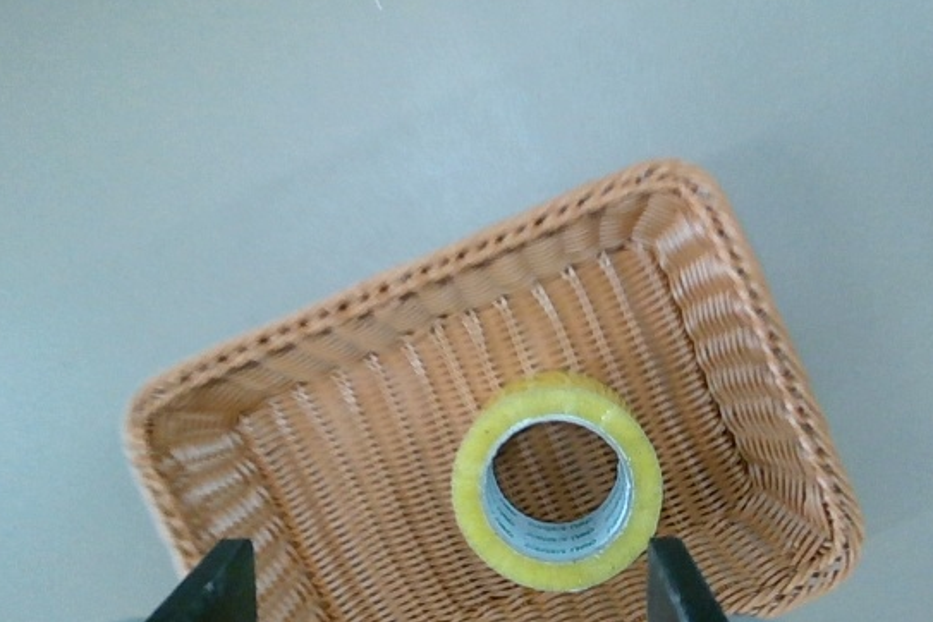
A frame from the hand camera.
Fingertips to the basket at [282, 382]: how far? 25.7cm
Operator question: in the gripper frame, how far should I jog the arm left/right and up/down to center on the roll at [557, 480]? right by 4.8cm; down by 6.8cm
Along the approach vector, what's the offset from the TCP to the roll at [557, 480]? 23.6cm
